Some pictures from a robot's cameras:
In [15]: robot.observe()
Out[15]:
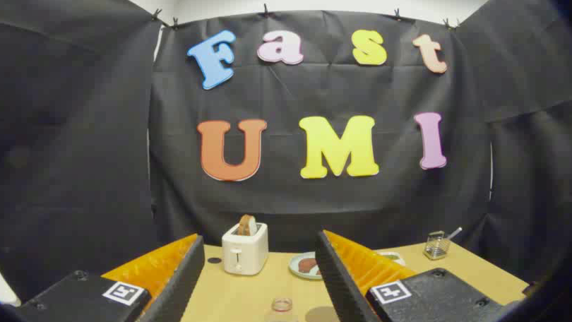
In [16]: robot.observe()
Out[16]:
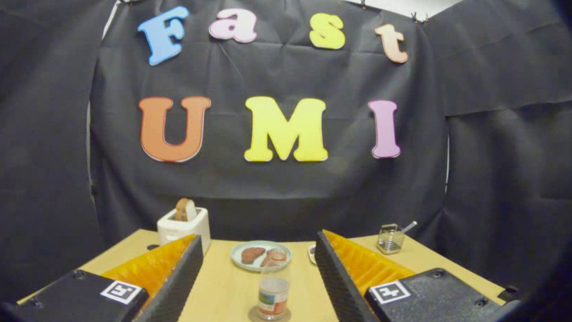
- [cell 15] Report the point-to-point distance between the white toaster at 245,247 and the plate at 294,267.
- 0.198 m.
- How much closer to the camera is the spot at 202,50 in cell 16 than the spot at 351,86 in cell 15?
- 0.134 m.
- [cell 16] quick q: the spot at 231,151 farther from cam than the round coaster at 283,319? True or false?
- True.
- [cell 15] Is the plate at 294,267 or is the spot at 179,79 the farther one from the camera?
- The spot at 179,79.
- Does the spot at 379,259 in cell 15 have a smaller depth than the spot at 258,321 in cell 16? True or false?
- True.
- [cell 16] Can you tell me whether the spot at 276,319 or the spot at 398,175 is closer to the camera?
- The spot at 276,319.
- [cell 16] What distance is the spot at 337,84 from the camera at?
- 0.994 m.
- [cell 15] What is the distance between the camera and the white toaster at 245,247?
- 0.656 m.
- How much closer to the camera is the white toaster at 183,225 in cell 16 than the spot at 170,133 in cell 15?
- 0.387 m.
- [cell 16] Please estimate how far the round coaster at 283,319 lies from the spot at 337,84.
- 1.029 m.
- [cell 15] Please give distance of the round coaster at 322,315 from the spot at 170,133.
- 1.019 m.
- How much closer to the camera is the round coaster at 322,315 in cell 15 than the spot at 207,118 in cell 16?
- 0.418 m.
